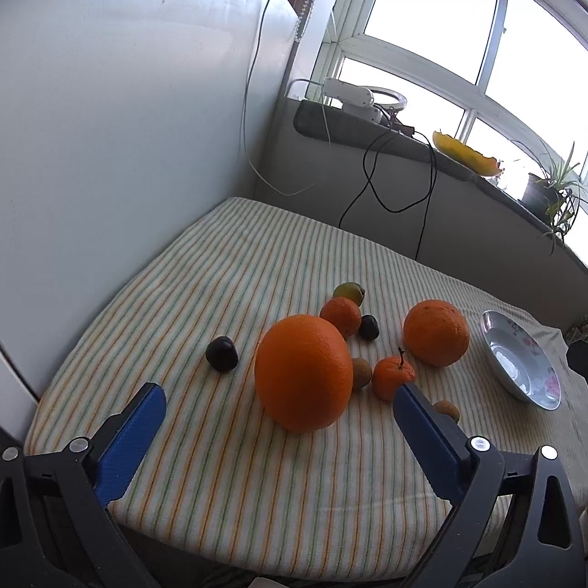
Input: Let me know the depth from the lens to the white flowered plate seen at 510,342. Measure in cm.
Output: The estimated depth of the white flowered plate seen at 510,342 from the camera is 32 cm.
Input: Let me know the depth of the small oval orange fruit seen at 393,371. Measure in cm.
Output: The estimated depth of the small oval orange fruit seen at 393,371 from the camera is 21 cm.
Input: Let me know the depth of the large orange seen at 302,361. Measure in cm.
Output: The estimated depth of the large orange seen at 302,361 from the camera is 16 cm.
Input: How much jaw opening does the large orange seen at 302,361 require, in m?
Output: Width-wise, the large orange seen at 302,361 comes in at 0.06 m.
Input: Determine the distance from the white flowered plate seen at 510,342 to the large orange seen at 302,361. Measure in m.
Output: As the crow flies, the white flowered plate seen at 510,342 to the large orange seen at 302,361 is 0.37 m.
